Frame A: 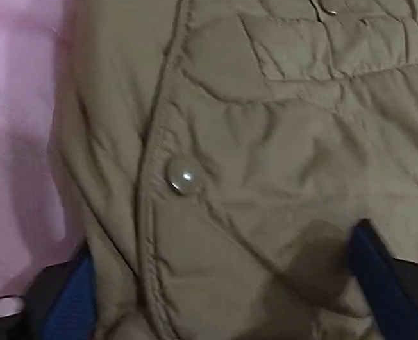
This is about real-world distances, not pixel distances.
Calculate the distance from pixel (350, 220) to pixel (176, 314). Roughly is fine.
The direct distance between pixel (350, 220) and pixel (176, 314) works out to 7cm.
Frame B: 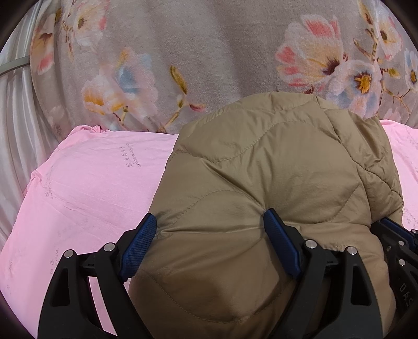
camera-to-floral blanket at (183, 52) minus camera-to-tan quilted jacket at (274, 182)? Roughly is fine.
From the viewpoint, the floral blanket at (183, 52) is farther than the tan quilted jacket at (274, 182) by approximately 15cm.
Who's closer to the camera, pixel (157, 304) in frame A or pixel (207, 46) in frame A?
Of pixel (157, 304) in frame A and pixel (207, 46) in frame A, the one in front from the camera's view is pixel (157, 304) in frame A.
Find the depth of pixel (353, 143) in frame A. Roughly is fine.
The distance between the camera and pixel (353, 143) in frame A comes out to 15cm.
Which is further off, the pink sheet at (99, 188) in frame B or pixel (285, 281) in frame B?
Looking at the pink sheet at (99, 188) in frame B and pixel (285, 281) in frame B, the one further back is the pink sheet at (99, 188) in frame B.
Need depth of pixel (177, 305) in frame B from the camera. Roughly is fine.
The scene depth at pixel (177, 305) in frame B is 6cm.
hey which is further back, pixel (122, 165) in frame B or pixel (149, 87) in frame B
Between pixel (122, 165) in frame B and pixel (149, 87) in frame B, the more distant from the lens is pixel (149, 87) in frame B.
